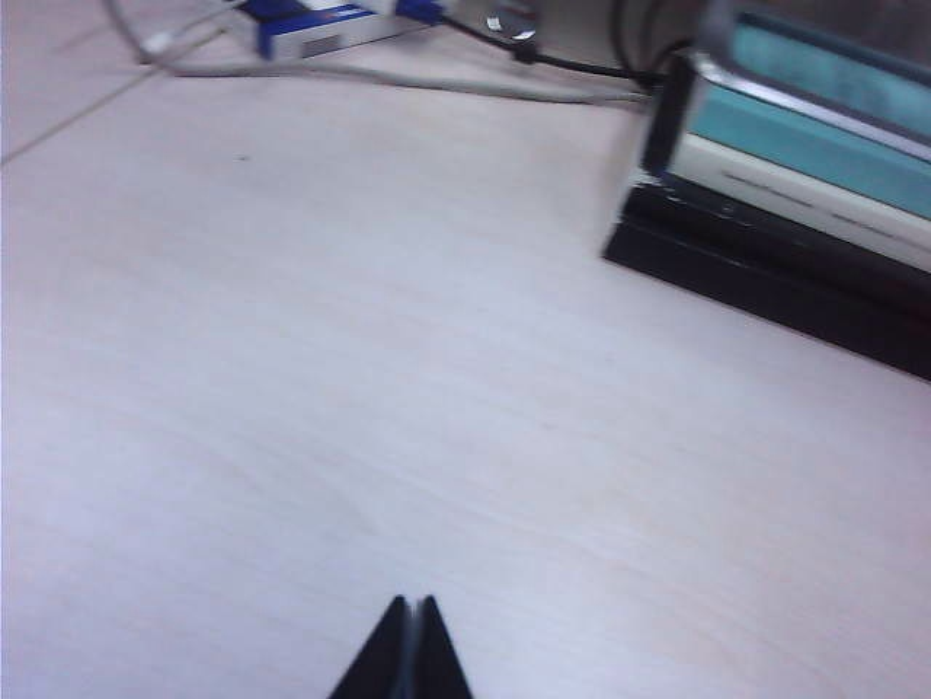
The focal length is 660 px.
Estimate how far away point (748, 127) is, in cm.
37.8
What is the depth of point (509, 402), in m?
0.319
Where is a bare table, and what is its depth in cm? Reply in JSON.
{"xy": [365, 366], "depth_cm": 31.4}
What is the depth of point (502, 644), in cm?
24.2
